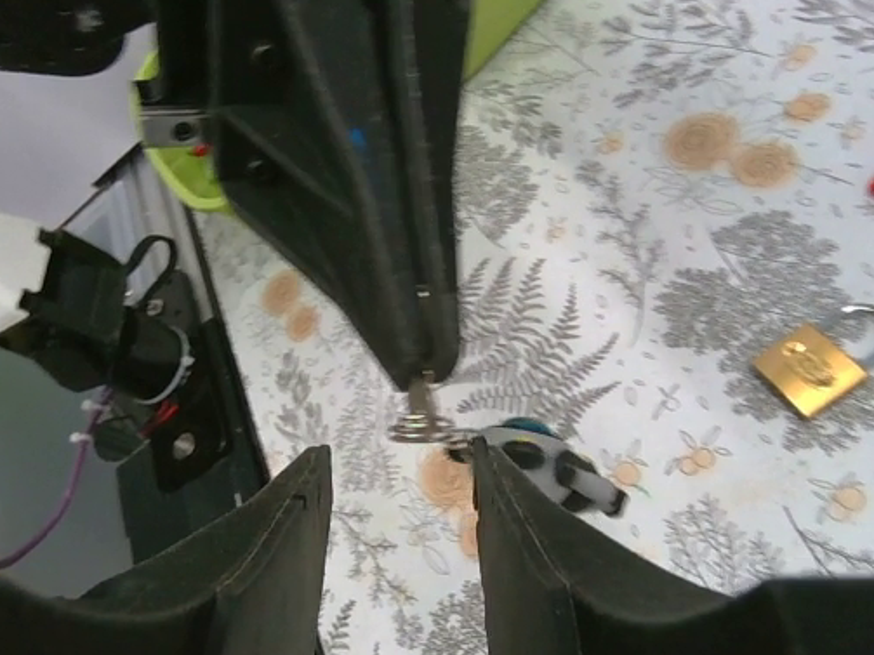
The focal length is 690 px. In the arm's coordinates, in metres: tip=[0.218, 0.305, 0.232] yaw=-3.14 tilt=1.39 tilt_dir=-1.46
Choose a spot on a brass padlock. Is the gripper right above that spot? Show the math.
Brass padlock: at (815, 365)
Going straight down, the gripper lands at: (636, 603)
Offset right in the picture ~ 0.096 m
Offset up in the picture ~ 0.092 m
Picture right, in the arm's axes = (cos(yaw), sin(yaw)) = (cos(-3.14), sin(-3.14)) = (-1.000, -0.002)
Picture up, in the arm's axes = (-sin(yaw), cos(yaw)) = (0.002, -1.000)
Move = offset right * picture right + offset up * picture up = 0.096 * (-1.000, -0.002) + 0.092 * (0.002, -1.000) = (-0.096, -0.092) m
New position = tip + move = (0.218, 0.305) + (-0.096, -0.092) = (0.122, 0.213) m
Length of the move = sqrt((-0.096)**2 + (-0.092)**2) = 0.133 m
Lined up (within 0.02 m)? 0.133 >= 0.02, so no
